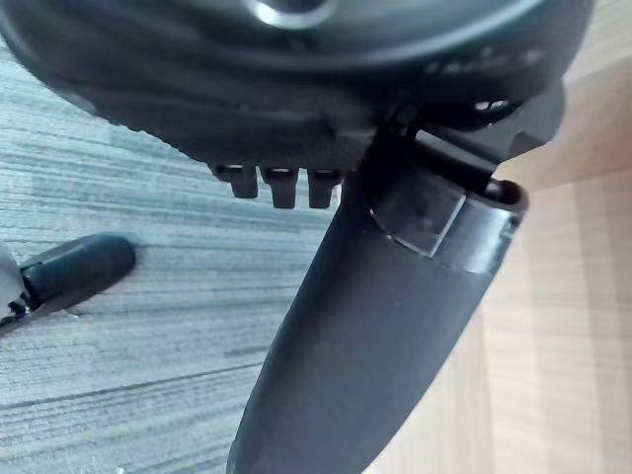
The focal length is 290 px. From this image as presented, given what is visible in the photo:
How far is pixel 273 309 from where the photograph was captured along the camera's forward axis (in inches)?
19.66

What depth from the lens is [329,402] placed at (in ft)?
0.204

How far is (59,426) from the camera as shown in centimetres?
34.6

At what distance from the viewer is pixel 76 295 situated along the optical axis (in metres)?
0.350

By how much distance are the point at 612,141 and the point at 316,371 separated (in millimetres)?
538

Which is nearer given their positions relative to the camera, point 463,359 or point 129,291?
point 129,291

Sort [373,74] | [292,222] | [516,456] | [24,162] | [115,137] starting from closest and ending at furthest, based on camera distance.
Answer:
[373,74] < [24,162] < [115,137] < [292,222] < [516,456]

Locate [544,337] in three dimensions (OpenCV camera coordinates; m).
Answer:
(0.440, 0.174, 0.598)

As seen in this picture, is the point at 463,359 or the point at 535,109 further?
the point at 463,359

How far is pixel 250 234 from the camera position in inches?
19.52

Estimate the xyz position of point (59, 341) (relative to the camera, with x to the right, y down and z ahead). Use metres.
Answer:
(-0.323, 0.109, 0.357)

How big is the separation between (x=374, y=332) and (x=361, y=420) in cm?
2.1

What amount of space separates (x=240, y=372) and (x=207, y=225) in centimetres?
23.4

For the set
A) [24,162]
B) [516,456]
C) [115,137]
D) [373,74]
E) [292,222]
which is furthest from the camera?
[516,456]

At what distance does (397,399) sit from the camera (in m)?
0.061

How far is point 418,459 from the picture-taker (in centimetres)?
54.7

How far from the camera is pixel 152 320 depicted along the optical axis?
1.342 feet

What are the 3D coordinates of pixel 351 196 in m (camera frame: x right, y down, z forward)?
(0.004, -0.010, 0.056)

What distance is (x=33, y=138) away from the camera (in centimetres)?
36.8

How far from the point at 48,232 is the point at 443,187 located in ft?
1.582

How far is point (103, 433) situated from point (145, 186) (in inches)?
12.79

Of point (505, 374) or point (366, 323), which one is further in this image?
point (505, 374)

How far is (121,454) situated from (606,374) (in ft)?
2.511
